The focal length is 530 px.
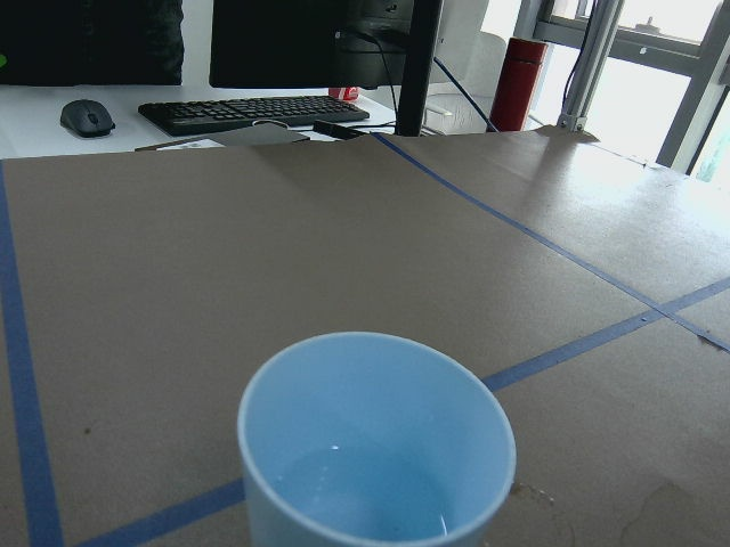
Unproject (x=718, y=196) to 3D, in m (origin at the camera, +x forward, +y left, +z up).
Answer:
(0.680, -0.458, 0.098)

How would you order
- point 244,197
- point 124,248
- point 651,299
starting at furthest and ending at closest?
1. point 244,197
2. point 651,299
3. point 124,248

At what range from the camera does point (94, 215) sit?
0.40 m

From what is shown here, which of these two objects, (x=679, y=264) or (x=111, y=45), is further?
(x=111, y=45)

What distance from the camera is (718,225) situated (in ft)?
1.93

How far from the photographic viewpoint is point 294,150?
0.60 metres

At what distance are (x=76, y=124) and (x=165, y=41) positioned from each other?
40.1cm

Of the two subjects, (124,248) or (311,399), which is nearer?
(311,399)

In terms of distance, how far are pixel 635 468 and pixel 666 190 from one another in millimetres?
522

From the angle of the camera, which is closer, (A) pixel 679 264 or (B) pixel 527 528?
(B) pixel 527 528

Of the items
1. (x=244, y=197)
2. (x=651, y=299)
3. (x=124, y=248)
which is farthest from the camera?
(x=244, y=197)

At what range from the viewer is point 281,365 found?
168mm

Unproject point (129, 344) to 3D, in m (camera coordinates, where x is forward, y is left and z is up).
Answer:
(0.282, 0.126, -0.039)

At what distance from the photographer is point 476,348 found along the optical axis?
1.065 feet

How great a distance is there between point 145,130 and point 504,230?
0.66 m

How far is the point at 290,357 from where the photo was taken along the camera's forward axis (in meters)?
0.17

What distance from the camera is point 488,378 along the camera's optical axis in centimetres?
30.0

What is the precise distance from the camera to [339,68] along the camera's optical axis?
0.75m

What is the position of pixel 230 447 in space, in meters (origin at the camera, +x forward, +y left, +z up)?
(0.234, 0.060, -0.078)

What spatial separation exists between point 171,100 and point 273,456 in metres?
1.01

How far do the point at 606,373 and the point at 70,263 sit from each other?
34.6 centimetres

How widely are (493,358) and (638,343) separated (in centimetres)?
11.4

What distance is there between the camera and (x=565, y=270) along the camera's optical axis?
0.43 m
